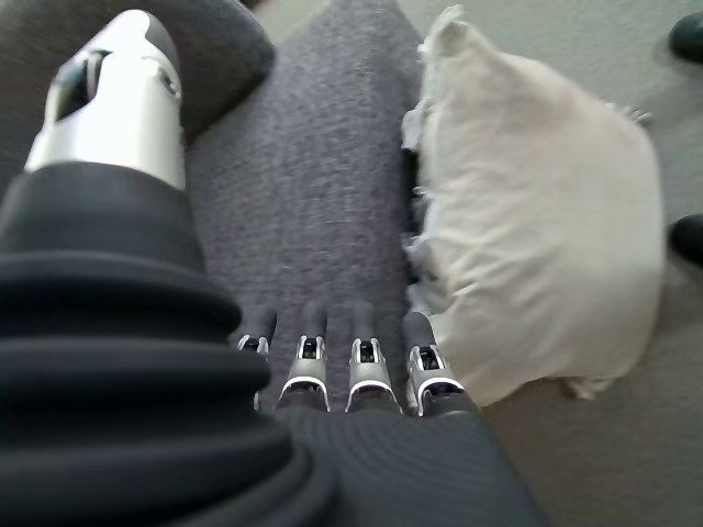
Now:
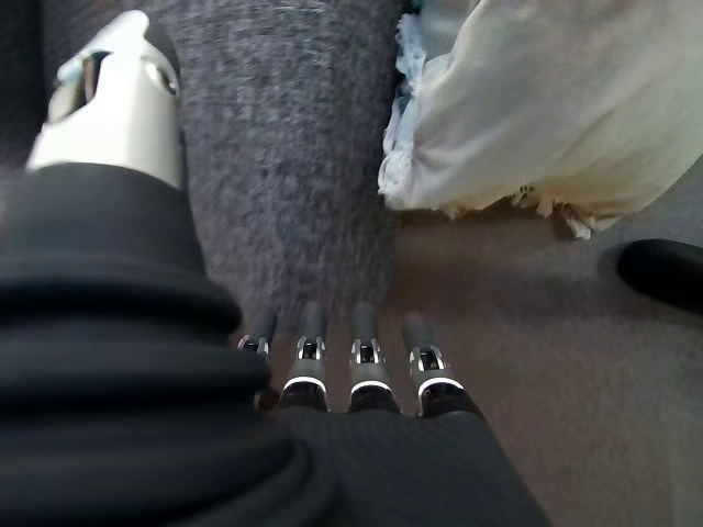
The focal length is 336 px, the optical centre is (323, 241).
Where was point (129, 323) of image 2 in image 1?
on the gripper
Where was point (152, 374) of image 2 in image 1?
on the gripper
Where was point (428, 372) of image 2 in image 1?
on the gripper
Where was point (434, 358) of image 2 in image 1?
on the gripper
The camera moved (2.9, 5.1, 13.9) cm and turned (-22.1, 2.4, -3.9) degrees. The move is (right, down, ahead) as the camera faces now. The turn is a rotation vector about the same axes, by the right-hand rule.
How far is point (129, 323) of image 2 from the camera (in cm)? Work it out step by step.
In image 1: it moves with the camera, so can't triangulate
Estimated depth ≈ 5.1 cm
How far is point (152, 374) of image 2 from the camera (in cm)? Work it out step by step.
In image 1: it moves with the camera, so can't triangulate
Estimated depth ≈ 4.7 cm
